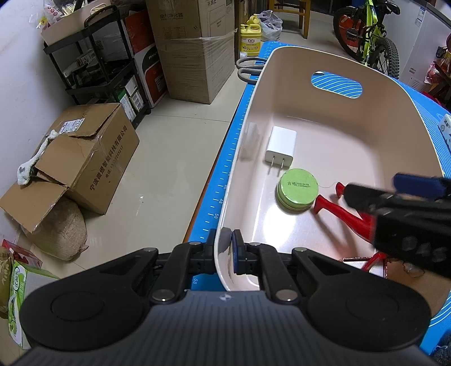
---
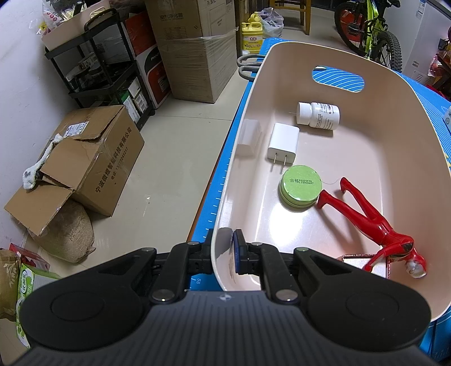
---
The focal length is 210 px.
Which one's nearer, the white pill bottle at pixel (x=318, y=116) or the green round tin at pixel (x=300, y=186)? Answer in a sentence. The green round tin is closest.
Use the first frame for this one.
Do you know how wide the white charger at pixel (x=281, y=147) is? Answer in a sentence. It's about 34 mm across.
